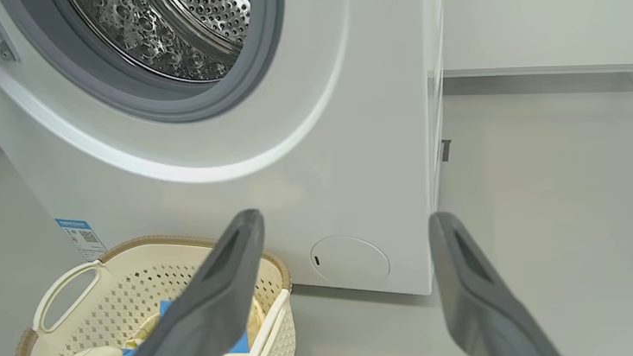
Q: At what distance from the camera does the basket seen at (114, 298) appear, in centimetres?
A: 56.3 centimetres from the camera.
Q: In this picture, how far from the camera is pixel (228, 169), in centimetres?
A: Approximately 50.6 centimetres.
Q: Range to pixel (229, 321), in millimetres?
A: I'd estimate 80 millimetres.
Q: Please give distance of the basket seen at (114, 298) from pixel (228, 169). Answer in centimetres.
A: ~23.8 centimetres
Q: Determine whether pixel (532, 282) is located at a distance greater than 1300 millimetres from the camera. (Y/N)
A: N
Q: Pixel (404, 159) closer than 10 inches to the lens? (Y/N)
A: N
